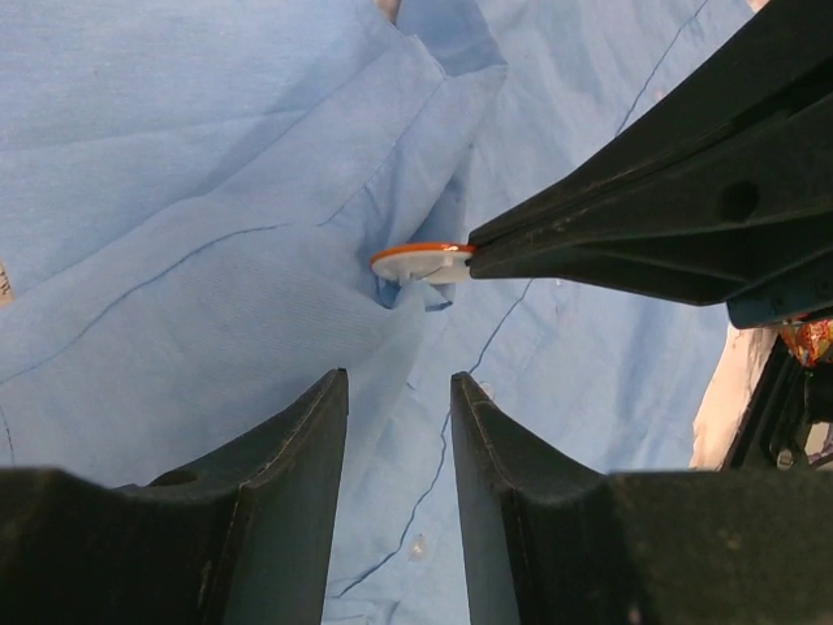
From the wrist camera view, how far is the blue cloth at <212, 162> from the fingertips? Round it. Tell me briefly. My estimate: 0.13 meters.
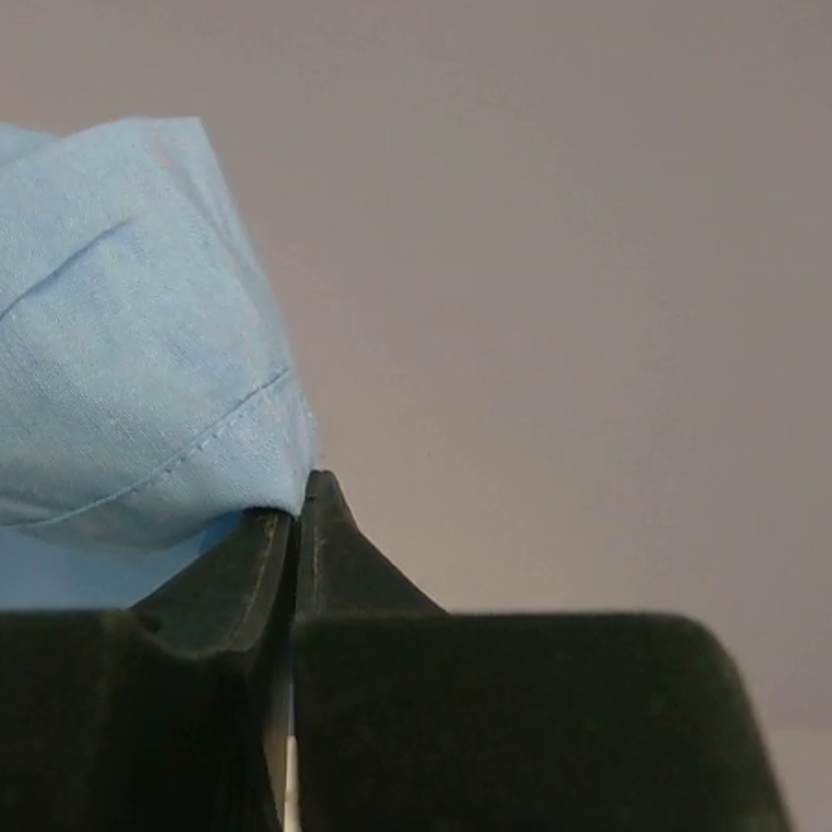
From the wrist camera view, how far is the blue cloth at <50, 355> from the fingertips? Round it. Tell me briefly. My estimate: 0.06 meters.
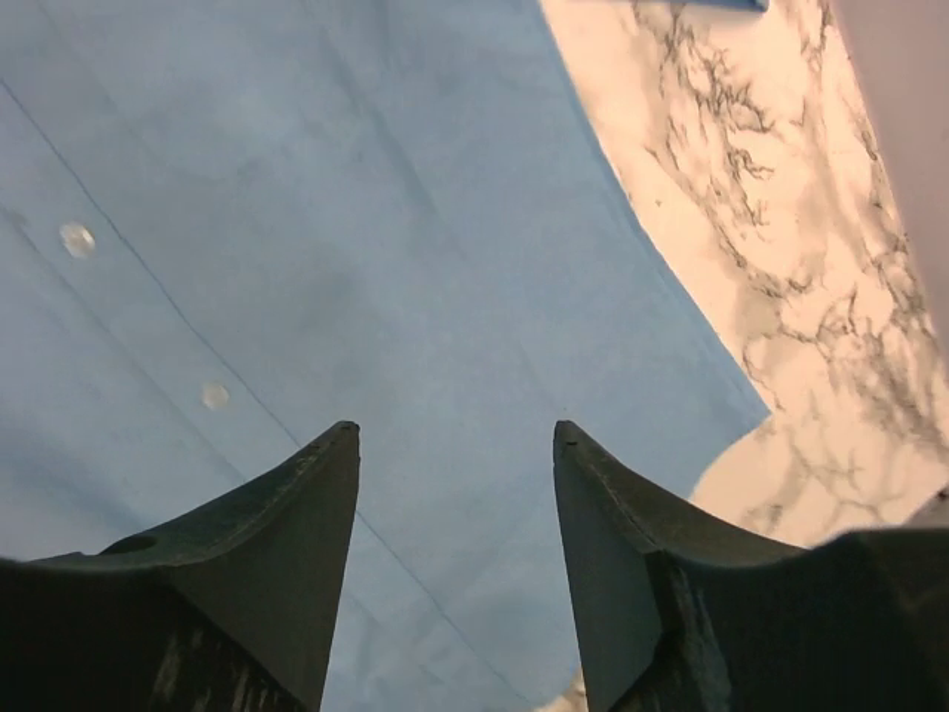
From the wrist camera view, how far is the blue cloth at <353, 208> from the fingertips? Round it. Tell me briefly. My estimate: 0.17 meters.
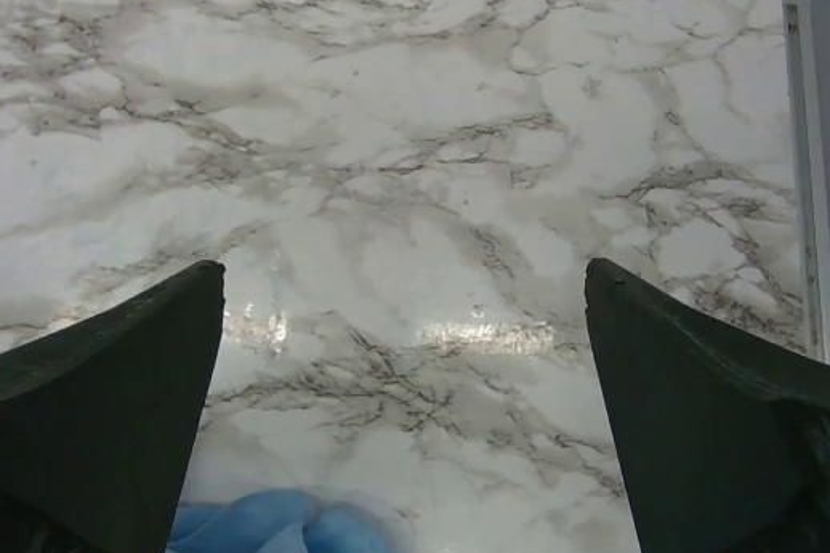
From the wrist camera view, how far is the blue cloth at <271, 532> from the fingertips? Round it. Tell me briefly. My estimate: 0.29 meters.
